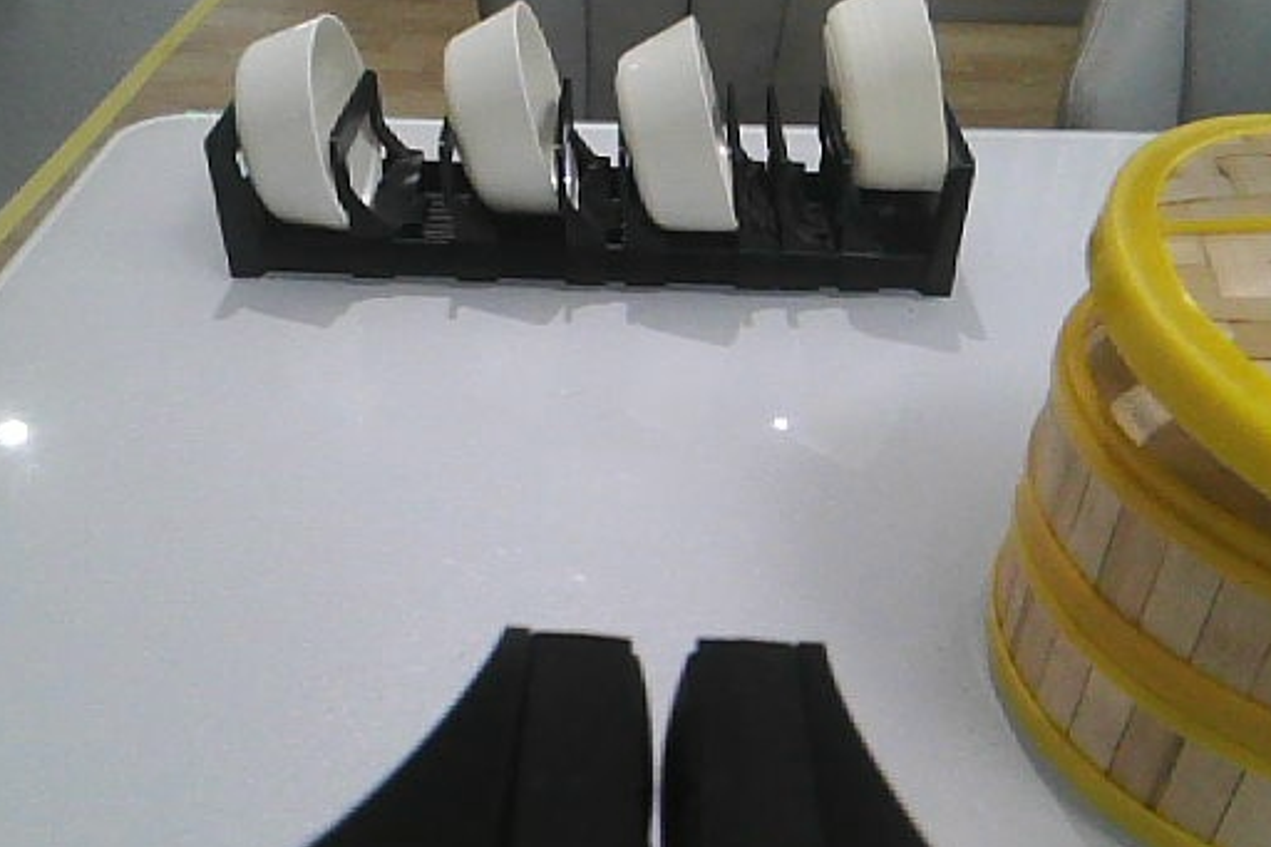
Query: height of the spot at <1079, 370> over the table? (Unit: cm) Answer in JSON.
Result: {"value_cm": 13.5}
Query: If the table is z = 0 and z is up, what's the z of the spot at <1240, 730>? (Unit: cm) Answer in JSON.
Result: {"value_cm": 6.8}
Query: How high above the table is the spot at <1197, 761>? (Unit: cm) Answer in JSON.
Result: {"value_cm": 4.7}
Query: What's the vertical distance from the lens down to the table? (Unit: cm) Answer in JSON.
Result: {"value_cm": 34.7}
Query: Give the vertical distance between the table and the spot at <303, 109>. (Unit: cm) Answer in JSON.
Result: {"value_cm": 9.3}
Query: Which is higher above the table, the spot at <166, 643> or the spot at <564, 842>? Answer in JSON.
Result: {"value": "spot at <564, 842>"}
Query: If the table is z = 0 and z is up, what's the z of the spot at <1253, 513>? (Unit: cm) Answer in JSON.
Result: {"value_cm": 13.8}
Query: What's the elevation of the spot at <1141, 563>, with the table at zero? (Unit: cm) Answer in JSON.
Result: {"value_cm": 10.2}
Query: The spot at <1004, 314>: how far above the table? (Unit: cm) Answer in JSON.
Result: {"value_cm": 0.0}
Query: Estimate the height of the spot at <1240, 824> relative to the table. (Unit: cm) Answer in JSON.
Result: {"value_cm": 3.2}
